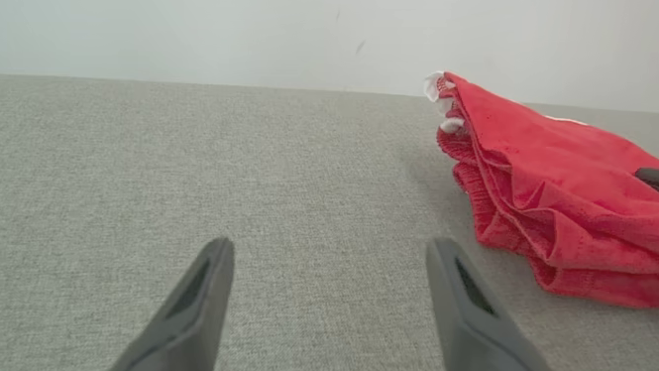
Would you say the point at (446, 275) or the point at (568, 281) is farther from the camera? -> the point at (568, 281)
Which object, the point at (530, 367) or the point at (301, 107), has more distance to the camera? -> the point at (301, 107)
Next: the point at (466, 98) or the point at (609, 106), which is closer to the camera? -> the point at (466, 98)
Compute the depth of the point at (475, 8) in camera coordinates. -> about 571 millimeters
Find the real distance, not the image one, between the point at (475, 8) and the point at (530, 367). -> about 571 millimeters
